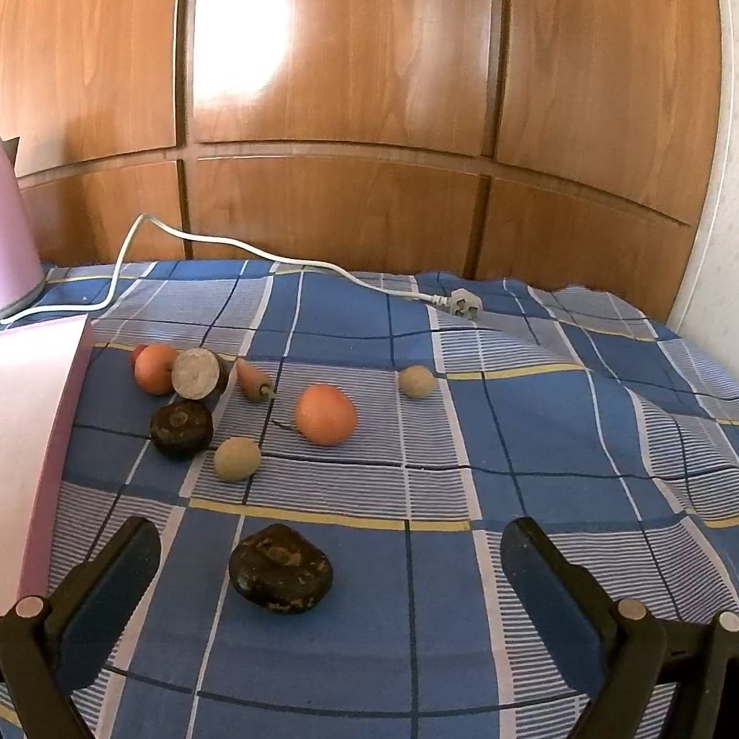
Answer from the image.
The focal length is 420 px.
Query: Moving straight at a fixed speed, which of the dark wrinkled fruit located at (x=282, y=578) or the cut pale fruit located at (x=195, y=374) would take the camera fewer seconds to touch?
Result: The dark wrinkled fruit
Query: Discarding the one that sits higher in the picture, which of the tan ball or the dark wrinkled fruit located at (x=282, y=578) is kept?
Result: The dark wrinkled fruit
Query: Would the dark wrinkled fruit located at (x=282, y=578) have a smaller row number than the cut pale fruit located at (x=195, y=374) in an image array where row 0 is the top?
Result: No
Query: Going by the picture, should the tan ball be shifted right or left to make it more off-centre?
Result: Left
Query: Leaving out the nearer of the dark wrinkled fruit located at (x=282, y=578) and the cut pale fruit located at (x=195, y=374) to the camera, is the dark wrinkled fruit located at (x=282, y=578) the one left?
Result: No
